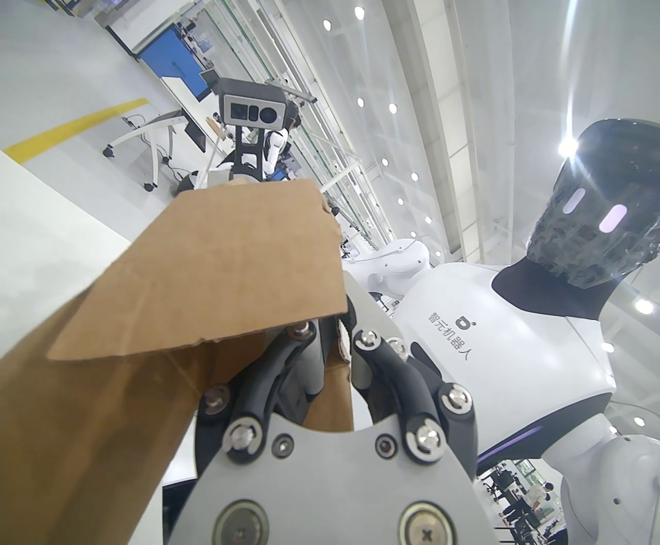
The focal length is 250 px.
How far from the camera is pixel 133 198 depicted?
184.3cm

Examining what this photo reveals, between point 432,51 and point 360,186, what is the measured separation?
9.906 ft

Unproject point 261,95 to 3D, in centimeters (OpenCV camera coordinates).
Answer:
(-7.4, -17.5, 23.7)

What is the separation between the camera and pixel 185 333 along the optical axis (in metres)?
0.067

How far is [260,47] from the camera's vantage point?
4.871 m

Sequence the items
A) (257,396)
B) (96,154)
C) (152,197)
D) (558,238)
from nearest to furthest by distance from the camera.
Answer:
(257,396) → (558,238) → (96,154) → (152,197)

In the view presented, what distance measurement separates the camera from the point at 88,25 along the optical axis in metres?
2.967

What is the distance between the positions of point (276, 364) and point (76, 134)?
2.680 m

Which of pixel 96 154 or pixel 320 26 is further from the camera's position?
pixel 320 26

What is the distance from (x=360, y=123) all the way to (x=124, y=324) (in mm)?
7016

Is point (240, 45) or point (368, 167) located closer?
point (240, 45)

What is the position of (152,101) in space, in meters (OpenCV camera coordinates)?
(-2.764, -2.565, 3.484)

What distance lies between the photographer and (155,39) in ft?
12.728

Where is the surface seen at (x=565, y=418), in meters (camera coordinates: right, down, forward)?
(0.264, 0.169, 0.262)

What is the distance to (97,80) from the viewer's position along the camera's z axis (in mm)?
2391

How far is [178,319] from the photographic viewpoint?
2.77 inches

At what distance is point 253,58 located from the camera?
4.975 meters

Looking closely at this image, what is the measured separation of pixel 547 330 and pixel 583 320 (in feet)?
0.207

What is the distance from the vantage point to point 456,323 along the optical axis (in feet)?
1.092

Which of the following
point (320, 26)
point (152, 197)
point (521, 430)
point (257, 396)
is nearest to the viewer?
point (257, 396)

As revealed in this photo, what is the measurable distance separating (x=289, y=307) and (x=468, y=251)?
23.700ft

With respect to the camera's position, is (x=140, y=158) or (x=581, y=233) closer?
(x=581, y=233)

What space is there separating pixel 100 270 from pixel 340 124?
6.514m
